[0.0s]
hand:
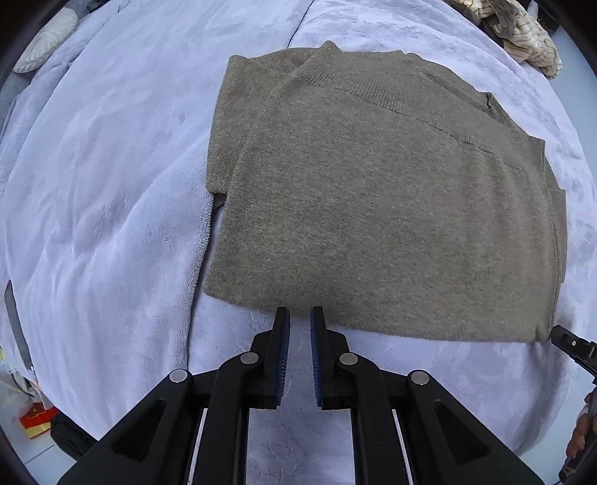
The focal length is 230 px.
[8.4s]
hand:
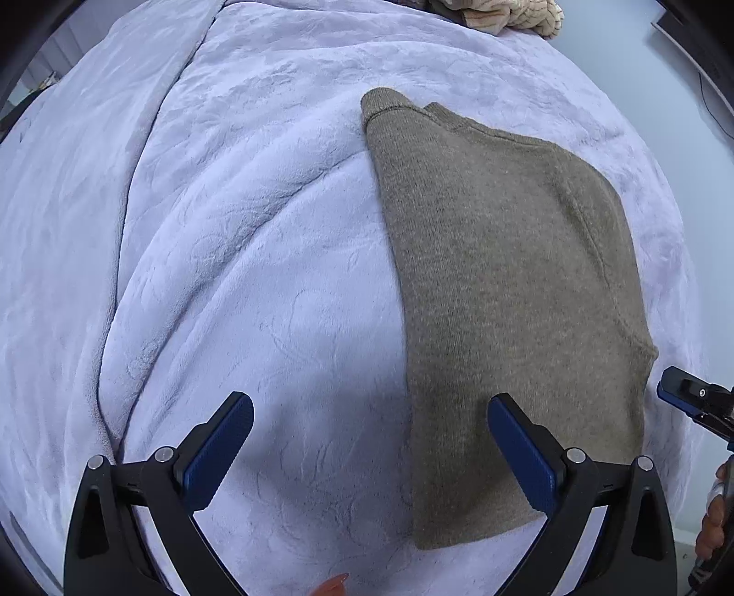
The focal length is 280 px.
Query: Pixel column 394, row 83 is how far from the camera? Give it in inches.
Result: Looks like 9.6 inches.
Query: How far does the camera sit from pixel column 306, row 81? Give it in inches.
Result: I'd estimate 9.5 inches.
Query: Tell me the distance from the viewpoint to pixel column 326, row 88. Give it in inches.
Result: 9.3 inches from the camera.
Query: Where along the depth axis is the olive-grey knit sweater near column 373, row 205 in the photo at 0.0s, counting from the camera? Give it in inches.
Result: 5.5 inches.
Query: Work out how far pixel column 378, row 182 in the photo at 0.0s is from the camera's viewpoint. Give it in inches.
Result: Somewhere near 5.7 inches.
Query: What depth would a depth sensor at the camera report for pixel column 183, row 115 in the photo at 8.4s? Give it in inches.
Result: 9.4 inches.
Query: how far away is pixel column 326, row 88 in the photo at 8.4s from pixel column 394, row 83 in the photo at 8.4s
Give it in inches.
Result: My estimate is 3.1 inches.
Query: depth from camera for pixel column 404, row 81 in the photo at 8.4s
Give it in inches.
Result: 9.6 inches, roughly.
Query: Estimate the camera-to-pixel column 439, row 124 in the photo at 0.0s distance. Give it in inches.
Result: It's 6.8 inches away.
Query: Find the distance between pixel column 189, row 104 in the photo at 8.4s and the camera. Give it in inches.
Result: That's 9.6 inches.
